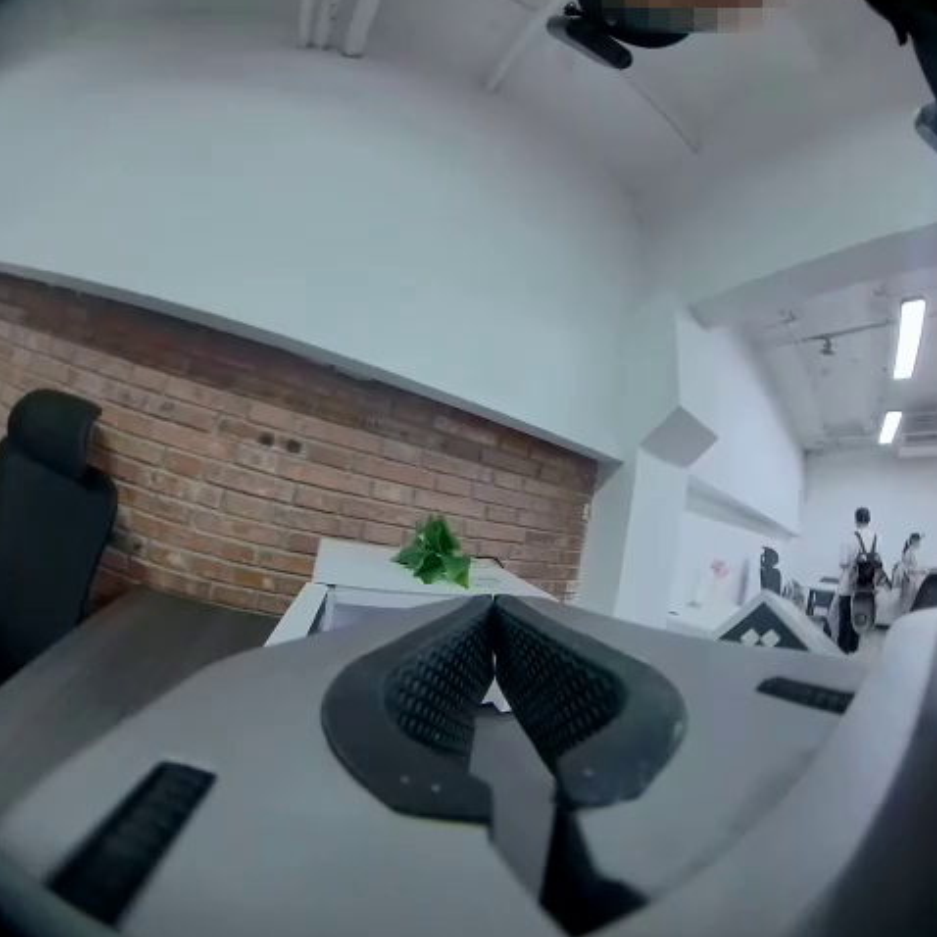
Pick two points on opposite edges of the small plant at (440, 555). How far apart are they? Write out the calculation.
Actual size ≈ 12.9 cm
Edge pixels: (413, 534), (469, 578)
Size in pixels = √((469 − 413)² + (578 − 534)²) = 71 px
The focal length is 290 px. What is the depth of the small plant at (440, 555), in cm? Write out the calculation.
Distance = focal length × actual size ÷ size in pixels = 290 × 12.9 ÷ 71 = 52.7 cm
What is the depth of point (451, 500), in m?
0.838
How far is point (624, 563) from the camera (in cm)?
93.3
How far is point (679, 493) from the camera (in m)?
1.141
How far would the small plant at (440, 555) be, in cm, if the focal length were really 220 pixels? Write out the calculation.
Distance = focal length × actual size ÷ size in pixels = 220 × 12.9 ÷ 71 = 40.0 cm
